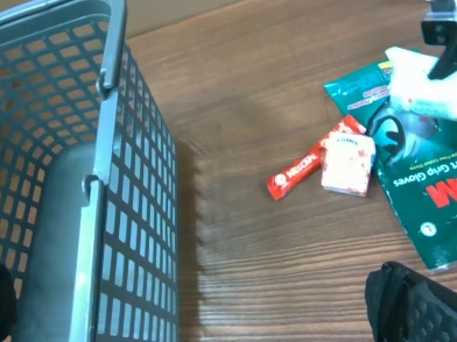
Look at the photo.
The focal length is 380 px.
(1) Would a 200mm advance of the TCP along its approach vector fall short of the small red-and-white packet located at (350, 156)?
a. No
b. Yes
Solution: b
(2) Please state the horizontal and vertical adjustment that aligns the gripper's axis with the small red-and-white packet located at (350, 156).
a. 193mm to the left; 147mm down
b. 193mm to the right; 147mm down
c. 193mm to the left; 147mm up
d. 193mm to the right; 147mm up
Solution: b
